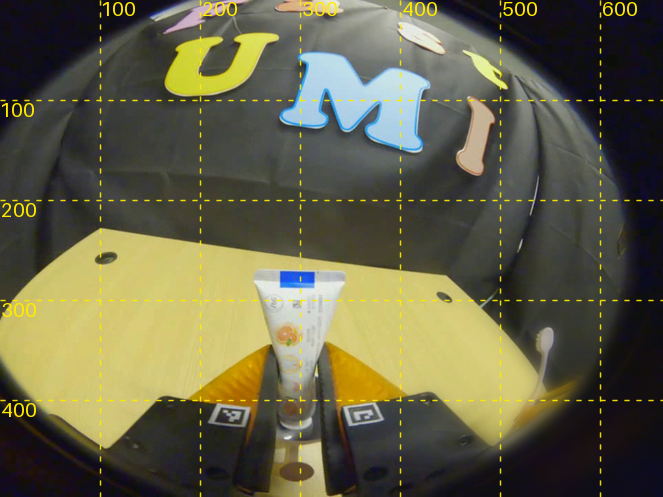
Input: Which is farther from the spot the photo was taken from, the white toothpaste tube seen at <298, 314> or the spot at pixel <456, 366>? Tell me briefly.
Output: I'd go with the spot at pixel <456, 366>.
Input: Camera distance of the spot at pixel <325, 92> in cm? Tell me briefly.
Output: 38.9 cm.
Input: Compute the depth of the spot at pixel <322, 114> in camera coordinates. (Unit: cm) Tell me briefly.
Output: It's 41.5 cm away.
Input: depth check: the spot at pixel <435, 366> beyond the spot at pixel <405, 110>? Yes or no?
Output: No
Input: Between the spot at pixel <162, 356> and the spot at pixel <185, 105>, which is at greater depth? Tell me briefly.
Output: The spot at pixel <185, 105>, I'd say.
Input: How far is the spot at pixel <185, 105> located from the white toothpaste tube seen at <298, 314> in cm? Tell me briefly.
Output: Close to 55.6 cm.
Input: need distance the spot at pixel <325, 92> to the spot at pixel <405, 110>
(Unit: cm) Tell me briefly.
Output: 20.1 cm or so.
